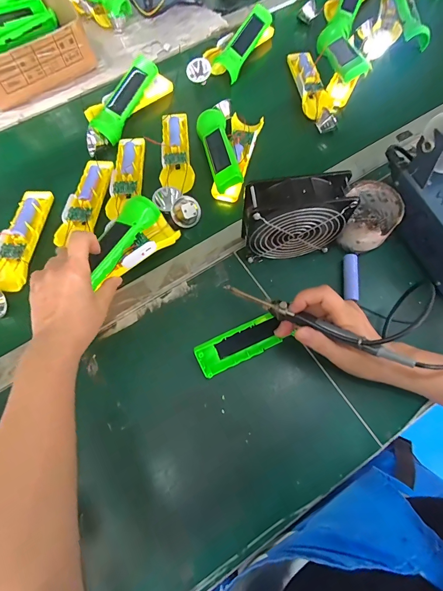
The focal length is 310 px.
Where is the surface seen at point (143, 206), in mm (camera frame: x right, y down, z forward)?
(-103, -119, 407)

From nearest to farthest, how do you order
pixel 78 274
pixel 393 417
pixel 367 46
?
pixel 78 274
pixel 393 417
pixel 367 46

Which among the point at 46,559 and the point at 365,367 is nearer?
the point at 46,559

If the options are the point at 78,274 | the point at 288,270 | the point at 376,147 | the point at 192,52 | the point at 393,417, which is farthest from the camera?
the point at 192,52

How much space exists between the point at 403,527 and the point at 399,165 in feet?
1.34

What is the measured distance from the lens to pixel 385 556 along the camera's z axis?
0.21 meters

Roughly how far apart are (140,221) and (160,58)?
0.43 meters

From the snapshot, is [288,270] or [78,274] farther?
[288,270]

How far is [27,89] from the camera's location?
1.828ft

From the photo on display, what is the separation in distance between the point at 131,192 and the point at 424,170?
393 millimetres

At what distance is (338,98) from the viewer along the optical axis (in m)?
0.55

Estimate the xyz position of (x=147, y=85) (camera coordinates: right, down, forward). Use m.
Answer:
(-0.130, -0.368, 0.536)

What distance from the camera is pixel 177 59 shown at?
796mm

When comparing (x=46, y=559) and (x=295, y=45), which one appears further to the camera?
(x=295, y=45)

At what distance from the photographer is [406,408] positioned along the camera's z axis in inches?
13.80

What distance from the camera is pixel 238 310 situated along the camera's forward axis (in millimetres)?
417

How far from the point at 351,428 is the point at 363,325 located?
128 millimetres

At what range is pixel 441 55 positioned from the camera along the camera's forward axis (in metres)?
0.65

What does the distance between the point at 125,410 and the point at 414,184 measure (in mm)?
454

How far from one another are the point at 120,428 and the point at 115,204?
1.001ft

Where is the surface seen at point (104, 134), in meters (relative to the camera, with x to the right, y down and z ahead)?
(-0.194, -0.267, 0.508)

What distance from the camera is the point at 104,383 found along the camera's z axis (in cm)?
37.5

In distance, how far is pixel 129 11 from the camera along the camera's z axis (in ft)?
2.14
